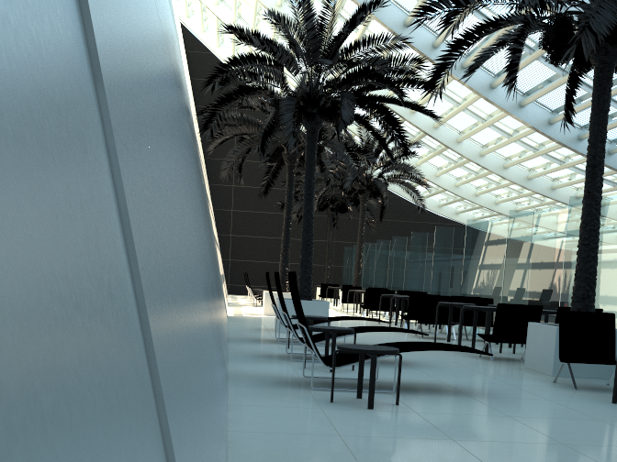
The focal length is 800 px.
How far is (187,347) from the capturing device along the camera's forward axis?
3.01 meters

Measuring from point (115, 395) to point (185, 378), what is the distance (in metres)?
1.32

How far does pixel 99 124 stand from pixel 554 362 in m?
9.44

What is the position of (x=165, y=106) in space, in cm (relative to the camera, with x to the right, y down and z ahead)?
(-88, -74, 509)

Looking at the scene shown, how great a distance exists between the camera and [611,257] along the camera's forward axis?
1280 cm

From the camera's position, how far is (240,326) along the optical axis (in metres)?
16.6

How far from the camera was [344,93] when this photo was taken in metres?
15.5

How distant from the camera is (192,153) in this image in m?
11.3

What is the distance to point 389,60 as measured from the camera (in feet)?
51.9

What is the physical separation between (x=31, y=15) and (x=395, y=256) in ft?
86.8

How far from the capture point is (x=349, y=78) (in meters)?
16.0

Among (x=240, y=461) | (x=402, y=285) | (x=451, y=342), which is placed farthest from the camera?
(x=402, y=285)

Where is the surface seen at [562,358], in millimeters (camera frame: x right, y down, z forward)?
(3038, 1526, 9520)

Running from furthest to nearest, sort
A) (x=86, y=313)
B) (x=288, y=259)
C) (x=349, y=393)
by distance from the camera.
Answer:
(x=288, y=259)
(x=349, y=393)
(x=86, y=313)

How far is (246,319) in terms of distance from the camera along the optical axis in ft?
63.6

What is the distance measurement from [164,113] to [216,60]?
3733 centimetres

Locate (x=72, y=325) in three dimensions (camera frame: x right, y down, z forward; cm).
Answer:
(-32, 13, 107)

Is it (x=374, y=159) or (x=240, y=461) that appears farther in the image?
(x=374, y=159)

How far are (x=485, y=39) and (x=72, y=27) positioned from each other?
827 inches

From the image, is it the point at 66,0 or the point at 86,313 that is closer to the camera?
the point at 86,313

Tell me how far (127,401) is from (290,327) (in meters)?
9.45

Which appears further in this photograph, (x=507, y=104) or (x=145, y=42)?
(x=507, y=104)

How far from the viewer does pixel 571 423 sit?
260 inches
